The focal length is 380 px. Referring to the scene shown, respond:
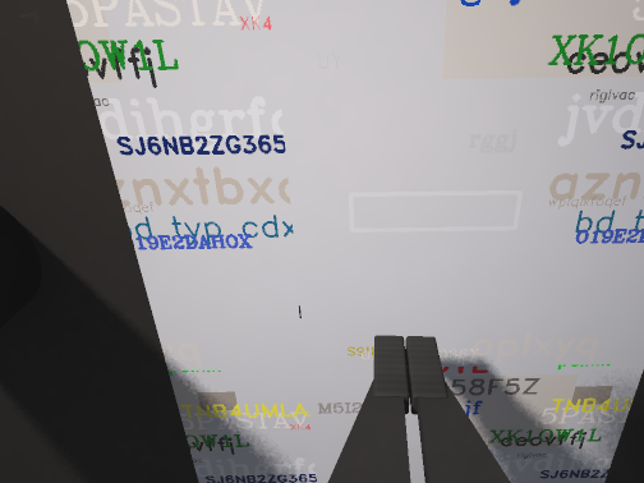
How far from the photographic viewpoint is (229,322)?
0.164 m

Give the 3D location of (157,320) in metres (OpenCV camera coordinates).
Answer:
(-0.066, 0.031, 0.167)

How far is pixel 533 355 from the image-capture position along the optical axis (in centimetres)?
15.7

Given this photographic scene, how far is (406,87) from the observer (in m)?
0.115

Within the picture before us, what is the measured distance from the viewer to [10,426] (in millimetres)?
203

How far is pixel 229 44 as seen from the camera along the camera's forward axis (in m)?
0.116

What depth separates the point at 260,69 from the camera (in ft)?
0.389

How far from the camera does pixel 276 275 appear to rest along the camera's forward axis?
5.97 inches

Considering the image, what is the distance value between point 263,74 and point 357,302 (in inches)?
3.58

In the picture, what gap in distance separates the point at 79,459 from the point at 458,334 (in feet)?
0.642

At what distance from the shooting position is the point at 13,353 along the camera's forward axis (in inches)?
7.18

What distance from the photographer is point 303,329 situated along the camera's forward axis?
0.162 m

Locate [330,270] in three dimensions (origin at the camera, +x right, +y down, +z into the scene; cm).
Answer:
(0.4, 1.1, 14.8)

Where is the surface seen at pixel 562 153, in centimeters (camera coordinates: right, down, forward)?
(8.3, -3.0, 11.9)
